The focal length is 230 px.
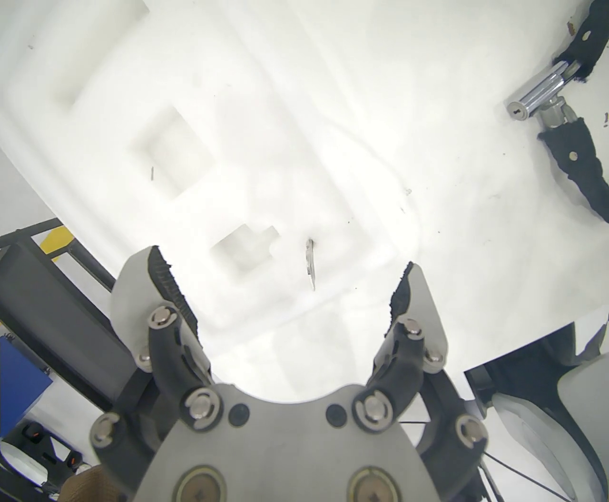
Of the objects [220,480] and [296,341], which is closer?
[220,480]

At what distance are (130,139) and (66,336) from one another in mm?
751

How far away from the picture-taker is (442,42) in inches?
5.83

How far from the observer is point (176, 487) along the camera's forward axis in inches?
1.76

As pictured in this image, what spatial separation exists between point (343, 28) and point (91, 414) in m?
2.578

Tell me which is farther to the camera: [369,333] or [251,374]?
[251,374]

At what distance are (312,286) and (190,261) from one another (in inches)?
3.89

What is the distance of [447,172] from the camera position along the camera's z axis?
18.3cm

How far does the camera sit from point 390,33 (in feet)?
0.486

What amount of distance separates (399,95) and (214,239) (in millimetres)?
176

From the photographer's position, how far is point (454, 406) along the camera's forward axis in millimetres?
70

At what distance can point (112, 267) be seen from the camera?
17.8cm

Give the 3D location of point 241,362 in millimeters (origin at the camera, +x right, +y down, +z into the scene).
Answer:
(-62, 134, 280)

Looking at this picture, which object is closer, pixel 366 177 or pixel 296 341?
pixel 366 177

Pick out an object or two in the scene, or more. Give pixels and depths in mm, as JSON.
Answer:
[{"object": "white foam tray", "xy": [120, 84], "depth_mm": 136}, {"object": "small silver key", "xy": [310, 263], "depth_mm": 170}]

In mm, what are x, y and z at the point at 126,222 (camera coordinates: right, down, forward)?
(-124, -24, 168)

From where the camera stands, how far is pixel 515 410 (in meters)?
0.435

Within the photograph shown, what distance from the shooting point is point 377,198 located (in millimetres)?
195
